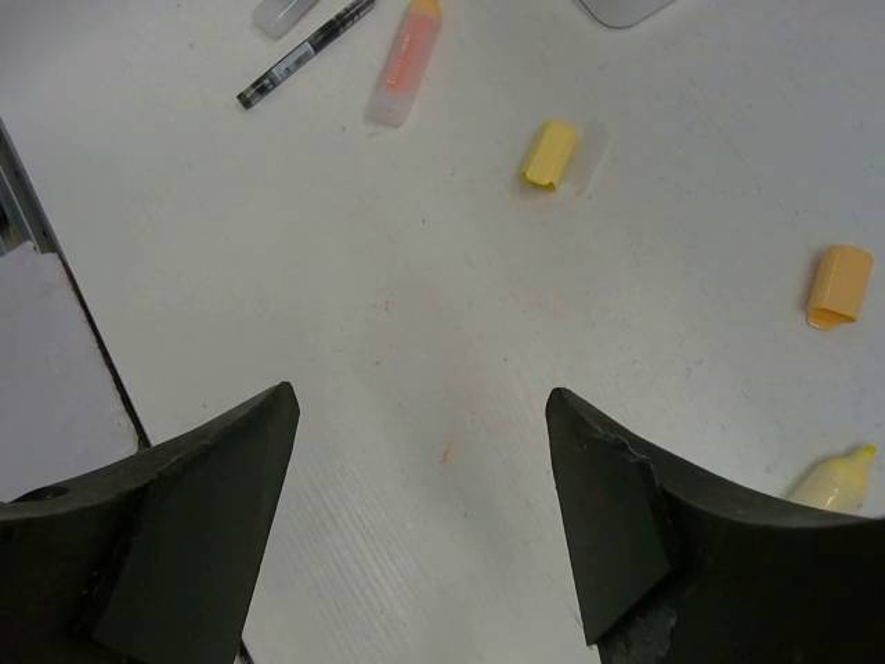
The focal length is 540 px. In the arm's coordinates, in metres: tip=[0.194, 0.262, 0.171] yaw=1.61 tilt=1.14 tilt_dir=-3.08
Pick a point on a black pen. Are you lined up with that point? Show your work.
Black pen: pixel (302, 54)
Going straight down, the gripper lands at: (446, 440)
Error right in the picture ≈ -0.093 m
Error up in the picture ≈ 0.241 m
Picture right, in the arm's axes = (cos(yaw), sin(yaw)) = (cos(1.61), sin(1.61)) = (-0.039, 0.999)
Picture up, in the arm's axes = (-sin(yaw), cos(yaw)) = (-0.999, -0.039)
Move = error right × picture right + error up × picture up = -0.093 × (-0.039, 0.999) + 0.241 × (-0.999, -0.039) = (-0.237, -0.102) m
Target = tip + move = (0.194, 0.262) + (-0.237, -0.102) = (-0.043, 0.160) m
Distance to move = √((-0.237)² + (-0.102)²) = 0.258 m
Lined up (within 0.02 m)? 0.258 ≥ 0.02, so no
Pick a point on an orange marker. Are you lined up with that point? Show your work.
Orange marker: pixel (397, 83)
Going straight down, the gripper lands at: (446, 440)
Error right in the picture ≈ -0.030 m
Error up in the picture ≈ 0.212 m
Picture right, in the arm's axes = (cos(yaw), sin(yaw)) = (cos(1.61), sin(1.61)) = (-0.039, 0.999)
Picture up, in the arm's axes = (-sin(yaw), cos(yaw)) = (-0.999, -0.039)
Move = error right × picture right + error up × picture up = -0.030 × (-0.039, 0.999) + 0.212 × (-0.999, -0.039) = (-0.211, -0.038) m
Target = tip + move = (0.194, 0.262) + (-0.211, -0.038) = (-0.017, 0.224) m
Distance to move = √((-0.211)² + (-0.038)²) = 0.214 m
Lined up (within 0.02 m)? 0.214 ≥ 0.02, so no
